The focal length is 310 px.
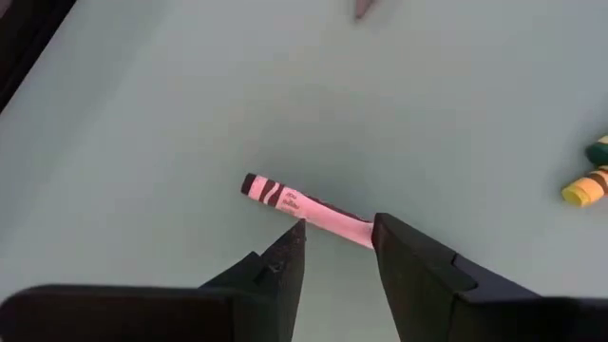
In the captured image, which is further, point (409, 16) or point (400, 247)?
point (409, 16)

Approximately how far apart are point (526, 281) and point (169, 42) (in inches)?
6.08

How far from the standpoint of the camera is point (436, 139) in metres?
0.108

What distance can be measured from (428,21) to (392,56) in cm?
1.7

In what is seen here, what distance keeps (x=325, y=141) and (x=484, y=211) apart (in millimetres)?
63

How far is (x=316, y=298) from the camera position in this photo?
0.371 feet

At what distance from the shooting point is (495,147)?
108 mm

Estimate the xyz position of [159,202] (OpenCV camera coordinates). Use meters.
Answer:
(-0.054, 0.010, 0.111)

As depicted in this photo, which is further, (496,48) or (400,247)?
(496,48)

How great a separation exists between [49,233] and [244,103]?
0.286ft

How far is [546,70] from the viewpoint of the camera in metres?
0.105

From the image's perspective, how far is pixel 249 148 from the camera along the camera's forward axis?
0.357ft

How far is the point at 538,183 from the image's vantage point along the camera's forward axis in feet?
0.356

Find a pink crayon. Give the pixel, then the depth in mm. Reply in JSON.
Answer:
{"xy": [304, 201], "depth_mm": 109}

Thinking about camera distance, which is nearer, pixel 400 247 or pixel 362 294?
pixel 400 247

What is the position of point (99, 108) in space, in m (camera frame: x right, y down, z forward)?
(-0.074, -0.023, 0.109)

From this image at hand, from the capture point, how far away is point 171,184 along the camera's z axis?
0.362 feet

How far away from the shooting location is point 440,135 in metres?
0.108
